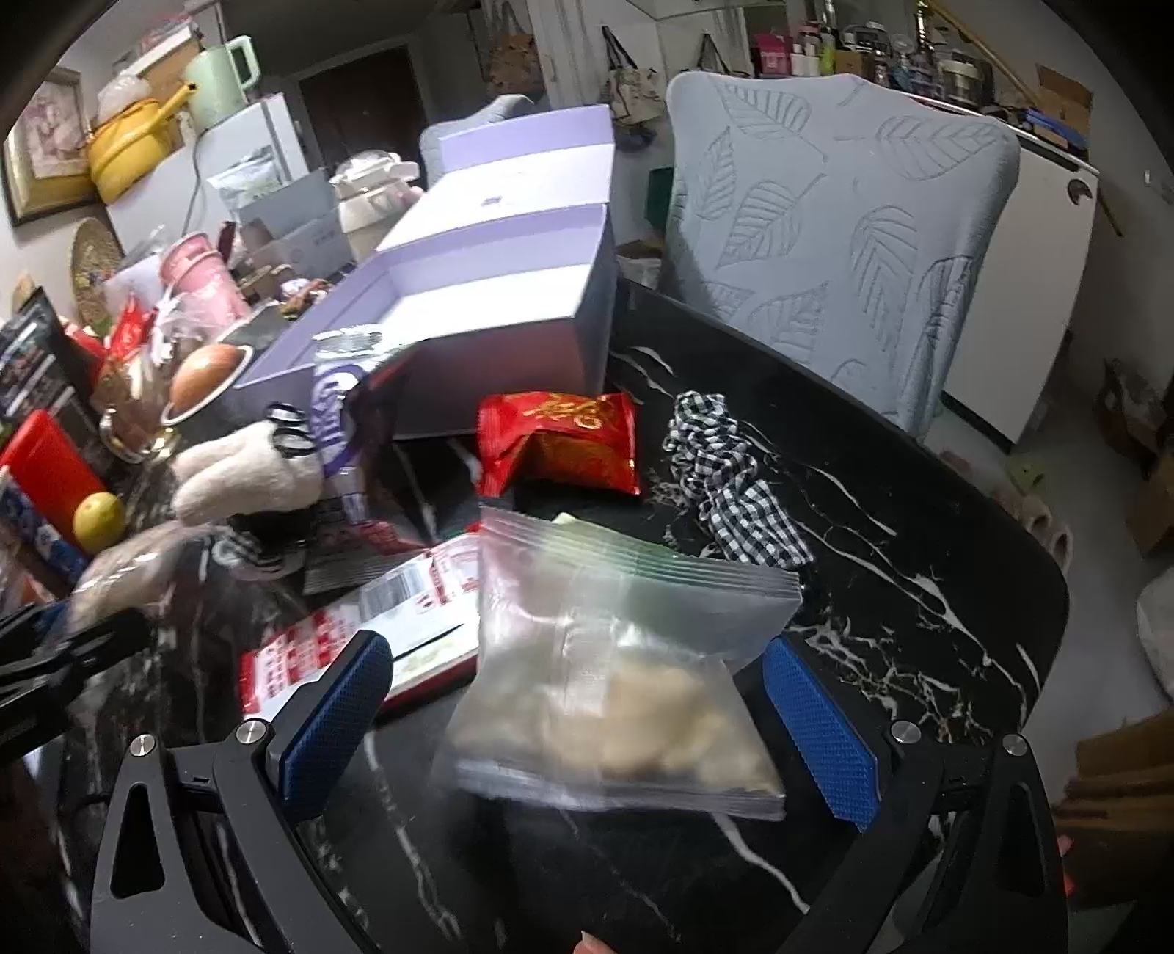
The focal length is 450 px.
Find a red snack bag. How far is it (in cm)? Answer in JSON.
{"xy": [552, 435], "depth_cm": 17.2}
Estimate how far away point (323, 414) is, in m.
0.165
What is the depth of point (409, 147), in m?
2.651
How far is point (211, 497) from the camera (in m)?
0.120
